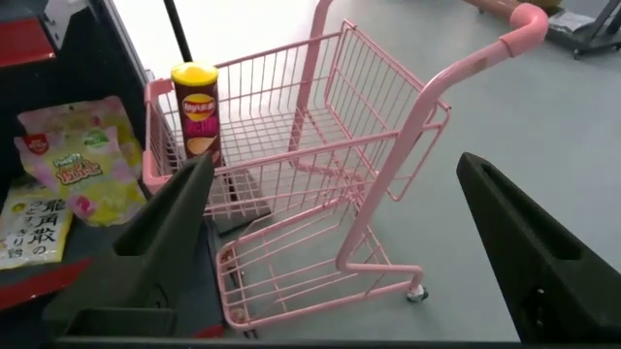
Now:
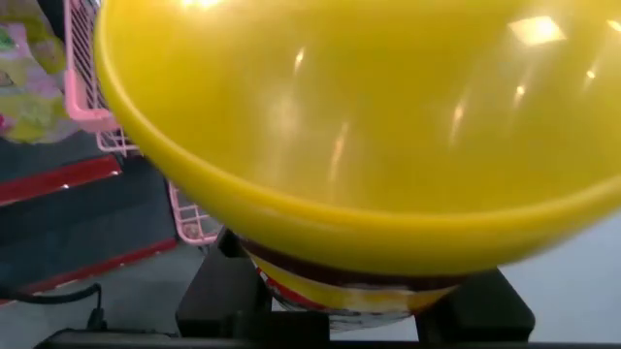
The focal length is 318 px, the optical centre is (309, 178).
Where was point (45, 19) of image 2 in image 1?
[129, 125]
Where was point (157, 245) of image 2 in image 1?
[205, 331]
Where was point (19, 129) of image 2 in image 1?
[99, 212]
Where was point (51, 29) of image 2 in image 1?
[133, 132]
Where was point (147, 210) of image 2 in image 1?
[196, 296]
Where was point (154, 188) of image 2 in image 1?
[203, 274]
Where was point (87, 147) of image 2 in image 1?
hidden
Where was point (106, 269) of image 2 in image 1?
out of view
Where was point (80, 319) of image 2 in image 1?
out of view
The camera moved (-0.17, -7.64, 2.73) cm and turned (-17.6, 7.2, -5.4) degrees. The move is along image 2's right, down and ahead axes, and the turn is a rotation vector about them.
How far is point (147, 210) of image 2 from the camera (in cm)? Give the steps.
Match in image 1: (196, 296)
Lens distortion: small
Without the rotation = (196, 296) rotated by (17.6, -7.2, 5.4) degrees = (151, 184)
Parallax in y = 184 - 210 = -26 px
Pixels from centre = 184 - 178 = 6 px
Depth = (focal length × move down - pixels from centre × move ahead) / parallax = (318 × (-7.64) - 6 × 2.73) / (-26) = (-2429.52 - 16.38) / (-26) = -2445.9 / (-26) = 94.1 cm
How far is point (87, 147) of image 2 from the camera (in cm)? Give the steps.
Match in image 1: hidden, so can't triangulate
Estimated depth ≈ 57.9 cm
